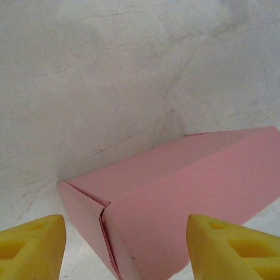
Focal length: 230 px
lateral move to align with the box near 203,186 = 4.3 cm to the right.
